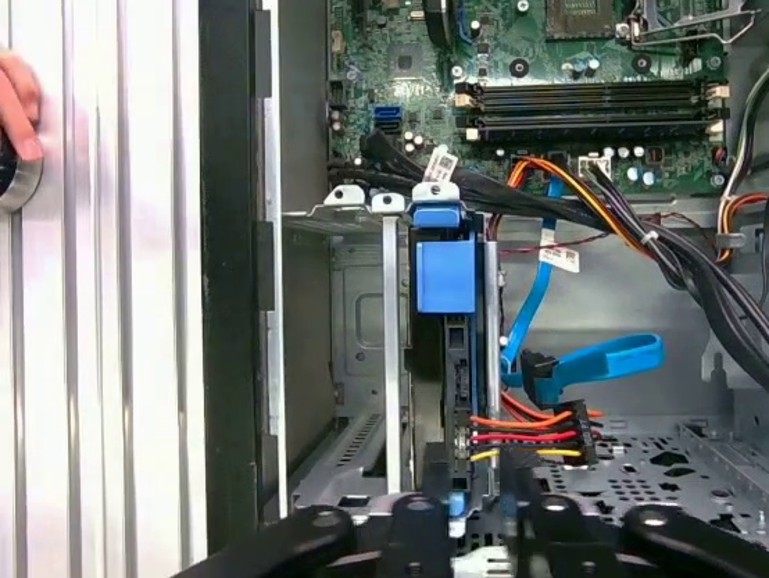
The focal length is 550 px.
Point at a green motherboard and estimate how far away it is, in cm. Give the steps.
Pixel: (542, 0)
Opposite edges: (331, 55), (723, 55)
Apparent size = 723 - 331 = 392 px
Real size: about 24.2 cm
Distance from the camera = focal length * real size / apparent size = 550 * 24.2 / 392 = 34.0 cm
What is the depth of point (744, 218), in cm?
30.8
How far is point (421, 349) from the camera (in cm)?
20.8
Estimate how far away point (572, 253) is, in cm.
29.9
